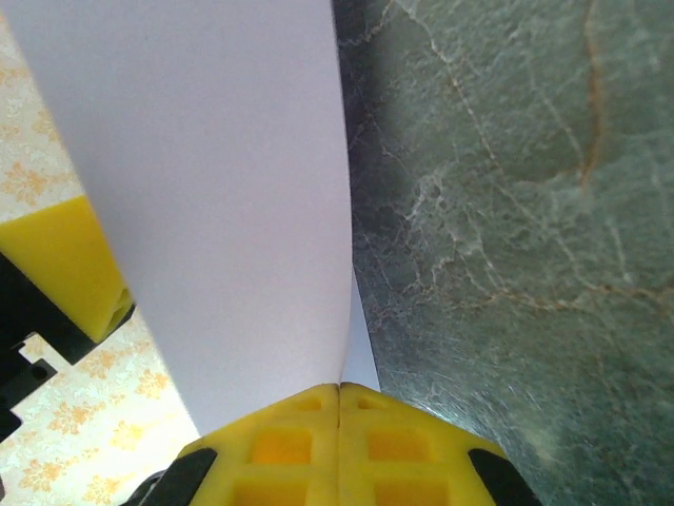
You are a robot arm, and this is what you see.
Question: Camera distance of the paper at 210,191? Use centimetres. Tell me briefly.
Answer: The distance from the camera to the paper at 210,191 is 11.0 cm.

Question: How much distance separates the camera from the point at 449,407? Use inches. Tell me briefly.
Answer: The point at 449,407 lies at roughly 3.6 in from the camera.

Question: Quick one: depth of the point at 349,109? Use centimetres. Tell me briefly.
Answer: In camera coordinates, the point at 349,109 has a depth of 8.9 cm.

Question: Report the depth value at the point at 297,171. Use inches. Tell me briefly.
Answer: The estimated depth of the point at 297,171 from the camera is 3.8 in.

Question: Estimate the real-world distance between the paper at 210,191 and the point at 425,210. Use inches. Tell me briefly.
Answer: The point at 425,210 lies at a distance from the paper at 210,191 of about 2.4 in.

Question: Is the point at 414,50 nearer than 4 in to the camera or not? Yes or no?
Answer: yes

